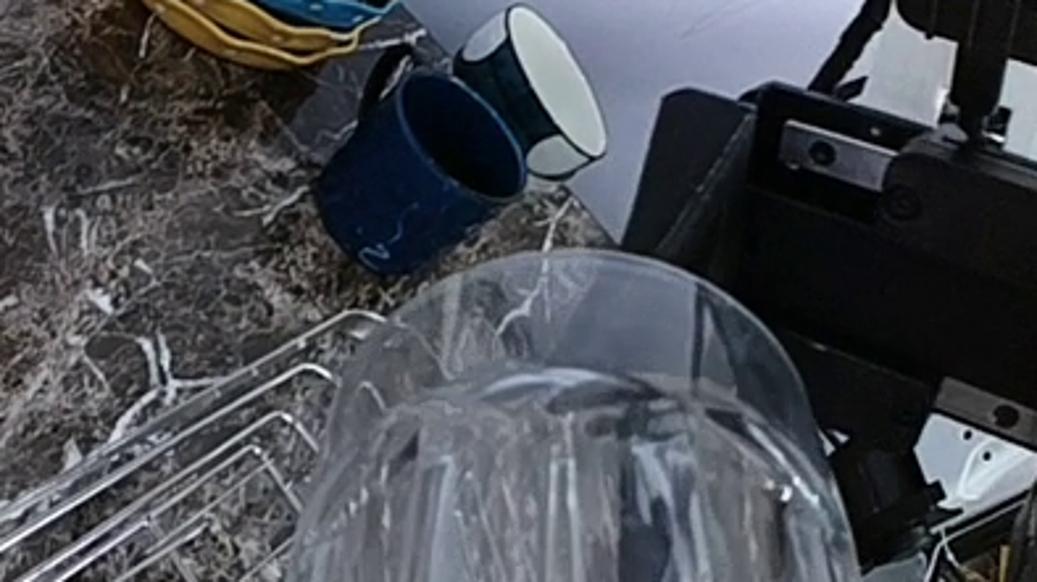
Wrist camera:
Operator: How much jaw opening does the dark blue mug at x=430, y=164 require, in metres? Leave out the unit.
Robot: 0.083
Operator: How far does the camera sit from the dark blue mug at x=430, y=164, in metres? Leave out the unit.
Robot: 0.440
